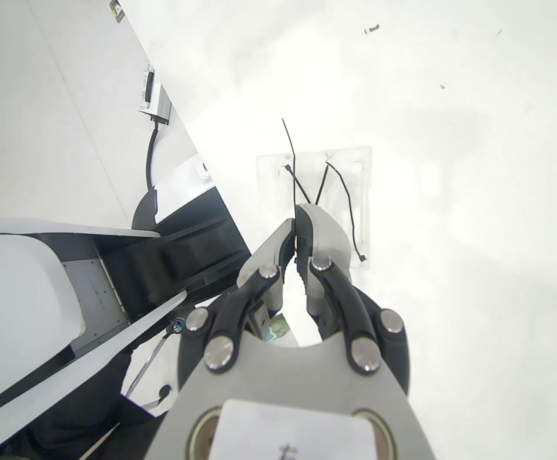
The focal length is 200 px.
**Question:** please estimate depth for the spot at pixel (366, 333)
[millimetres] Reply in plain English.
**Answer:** From the viewpoint of this photo, the spot at pixel (366, 333) is 62 mm away.

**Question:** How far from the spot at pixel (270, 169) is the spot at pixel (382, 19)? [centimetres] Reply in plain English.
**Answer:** Measured in 3D, the distance from the spot at pixel (382, 19) to the spot at pixel (270, 169) is 16.0 cm.

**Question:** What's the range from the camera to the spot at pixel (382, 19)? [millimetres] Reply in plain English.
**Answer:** The distance from the camera to the spot at pixel (382, 19) is 164 mm.

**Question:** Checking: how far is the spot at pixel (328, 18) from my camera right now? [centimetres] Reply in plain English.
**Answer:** The spot at pixel (328, 18) appears at a camera distance of 17.5 cm.

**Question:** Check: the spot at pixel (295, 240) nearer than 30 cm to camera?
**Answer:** Yes.

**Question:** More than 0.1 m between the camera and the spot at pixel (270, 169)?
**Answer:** Yes.

